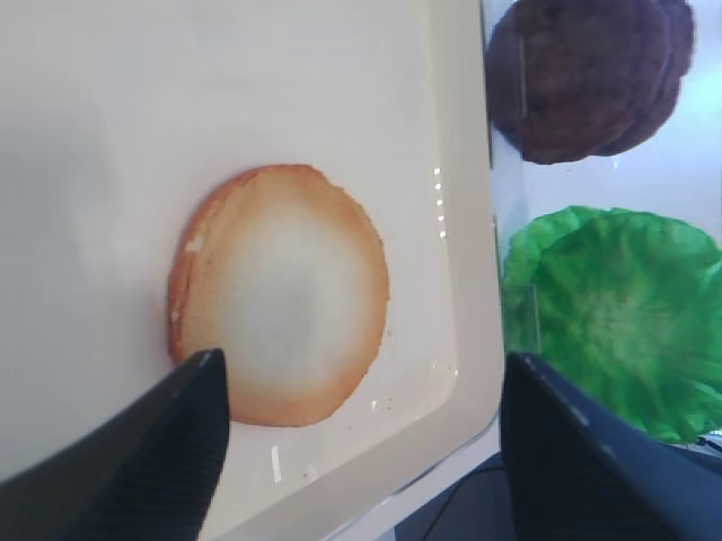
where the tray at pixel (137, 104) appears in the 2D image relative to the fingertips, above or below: Above.
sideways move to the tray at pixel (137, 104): Left by 7 cm.
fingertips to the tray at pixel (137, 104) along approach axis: 8 cm.
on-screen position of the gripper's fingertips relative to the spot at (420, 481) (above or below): Above.
